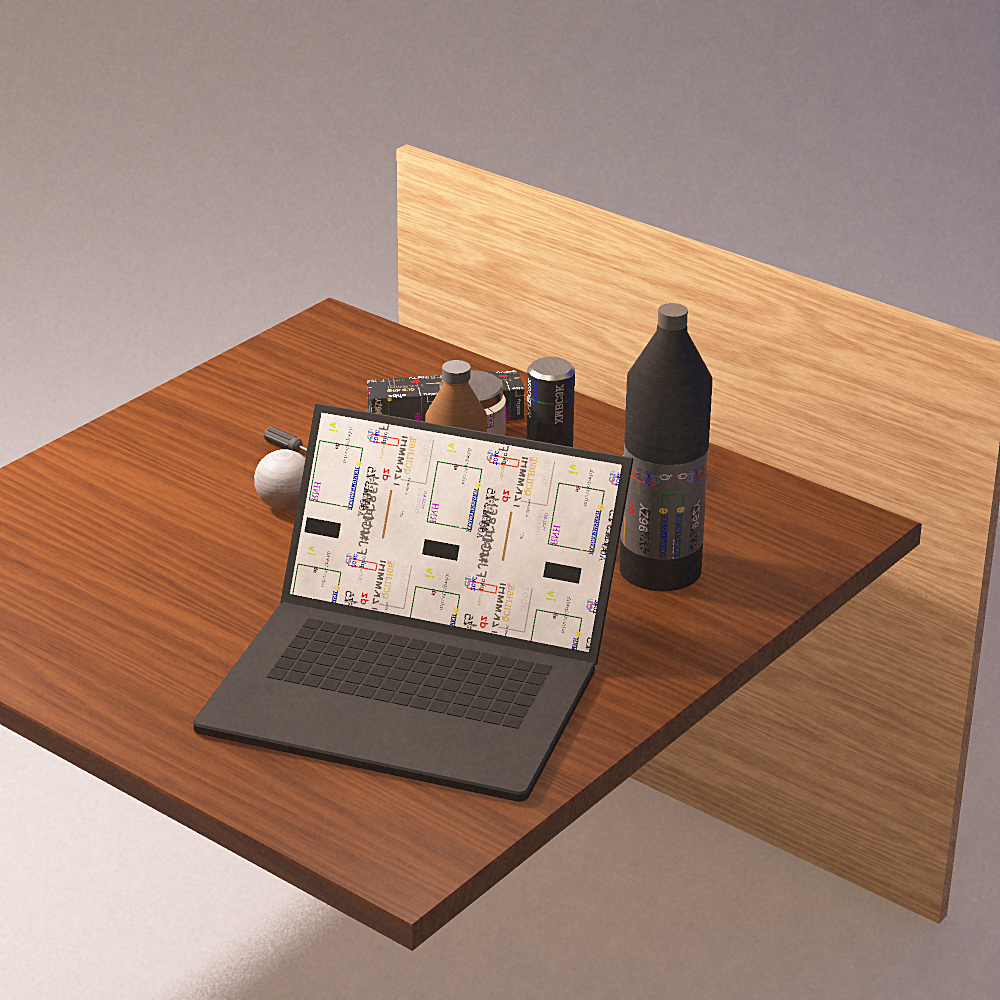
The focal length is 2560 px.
(1) I need the actual distance from the bottle near x=666, y=458 to the screwdriver near x=283, y=439, not the on-screen one.
Solution: ~0.53 metres
(2) How far is the can near x=551, y=401 from me, looking through this camera?
Solution: ~2.85 metres
(3) What depth does the camera see the bottle near x=666, y=458 at?
Solution: ~2.63 metres
(4) Where along the depth axis is the screwdriver near x=283, y=439, counting from the camera?
Solution: ~2.95 metres
(5) Quick check: how far is the can near x=551, y=401 from the laptop near x=432, y=604?
Solution: ~0.34 metres
(6) What distance is the laptop near x=432, y=604 from the camera at?
Solution: ~2.63 metres
(7) How much is the distance from pixel x=444, y=585 to pixel x=44, y=406?
Solution: ~1.96 metres
(8) Can you see whether pixel x=138, y=876 or pixel x=444, y=585 is farther from the camera?
Solution: Pixel x=138, y=876
